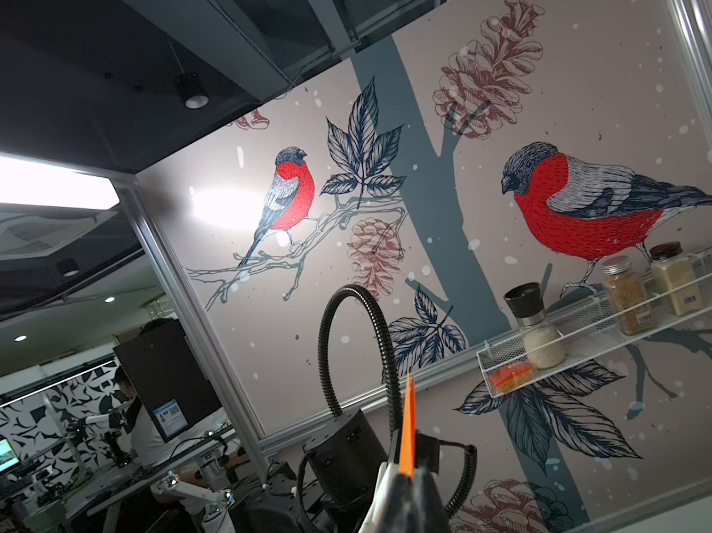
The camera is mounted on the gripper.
Prompt: What's the spatial distance between pixel column 574, row 464 and pixel column 465, row 86? Report lengths in mm. Roughly is fine.
Response: Approximately 719 mm.

Prompt: Distance of pixel column 521, row 284 from the lens? Report lengths in mm. Roughly is fine.
Response: 648 mm from the camera.

Prompt: Depth of pixel column 388, row 532 from the viewer? Report lengths in mm. Roughly is fine.
Response: I'd say 71 mm.

Prompt: Report the depth value at pixel column 532, row 417. Report lengths in mm. Roughly is fine.
Response: I'd say 665 mm.

Prompt: Check whether the distance from the camera to pixel column 556, row 485 is below 1000 mm. Reply YES or NO.
Response: YES

Prompt: Need depth of pixel column 514, row 199 from the camera. Report lengths in mm. Roughly is fine.
Response: 641 mm or so.

Prompt: How far from the camera would you say pixel column 574, row 464 is? Report lengths in mm. Roughly is fine.
Response: Approximately 652 mm.

